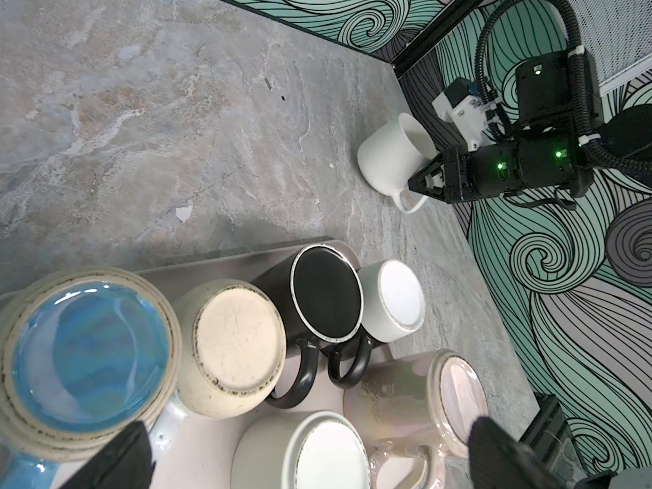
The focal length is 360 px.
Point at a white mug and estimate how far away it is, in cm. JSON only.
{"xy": [299, 467], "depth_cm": 24.4}
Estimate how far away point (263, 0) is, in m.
0.589
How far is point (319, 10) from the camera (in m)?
0.656
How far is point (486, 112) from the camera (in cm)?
44.1
